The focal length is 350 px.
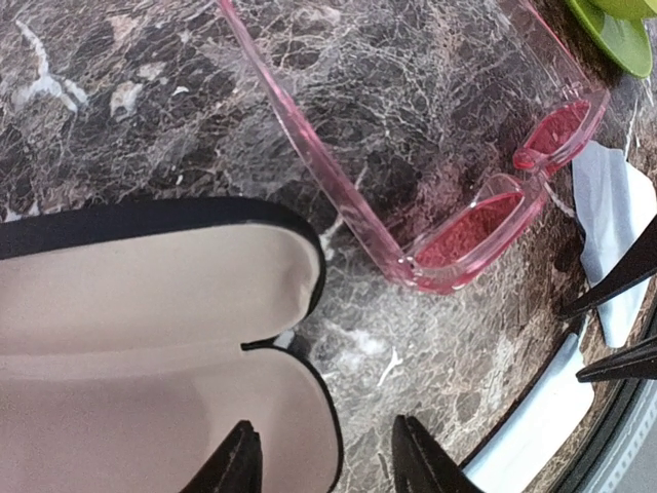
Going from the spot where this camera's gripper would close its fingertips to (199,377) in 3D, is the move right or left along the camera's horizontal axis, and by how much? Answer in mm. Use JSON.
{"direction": "left", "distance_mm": 47}

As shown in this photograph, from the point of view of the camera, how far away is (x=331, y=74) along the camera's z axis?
13.2cm

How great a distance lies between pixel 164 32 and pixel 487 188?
15.3 centimetres

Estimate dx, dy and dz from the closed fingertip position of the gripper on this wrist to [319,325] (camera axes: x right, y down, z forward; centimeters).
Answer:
(-0.2, -2.5, 3.9)

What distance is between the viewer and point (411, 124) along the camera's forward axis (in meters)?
0.140

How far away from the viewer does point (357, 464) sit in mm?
135

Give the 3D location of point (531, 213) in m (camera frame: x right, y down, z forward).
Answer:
(0.070, -0.011, 0.102)

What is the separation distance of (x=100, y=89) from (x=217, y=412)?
5.23 inches

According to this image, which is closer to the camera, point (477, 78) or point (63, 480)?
point (63, 480)

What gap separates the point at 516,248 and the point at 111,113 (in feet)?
0.617

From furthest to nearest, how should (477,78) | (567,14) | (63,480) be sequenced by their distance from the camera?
(567,14)
(477,78)
(63,480)

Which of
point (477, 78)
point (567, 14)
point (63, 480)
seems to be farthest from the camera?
point (567, 14)

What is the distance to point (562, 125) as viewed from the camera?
0.145 metres

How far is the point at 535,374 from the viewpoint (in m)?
0.159

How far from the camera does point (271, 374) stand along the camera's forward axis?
0.125 m

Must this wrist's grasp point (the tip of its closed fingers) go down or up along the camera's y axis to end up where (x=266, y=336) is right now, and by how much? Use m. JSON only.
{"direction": "up", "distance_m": 0.022}

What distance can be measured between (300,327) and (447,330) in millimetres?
65

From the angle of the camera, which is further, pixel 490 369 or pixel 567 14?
pixel 567 14

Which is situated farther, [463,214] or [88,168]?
[463,214]

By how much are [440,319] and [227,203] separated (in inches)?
3.90

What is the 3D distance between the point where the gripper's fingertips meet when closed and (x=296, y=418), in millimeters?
35

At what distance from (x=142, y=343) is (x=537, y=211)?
14.5 cm

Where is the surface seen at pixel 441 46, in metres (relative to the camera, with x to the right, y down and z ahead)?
(0.059, -0.098, 0.145)

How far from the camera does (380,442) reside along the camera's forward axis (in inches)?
5.41

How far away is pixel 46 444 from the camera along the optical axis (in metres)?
0.100

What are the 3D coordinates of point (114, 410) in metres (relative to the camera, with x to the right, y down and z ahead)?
(-0.079, 0.062, 0.110)

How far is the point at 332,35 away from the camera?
0.434ft
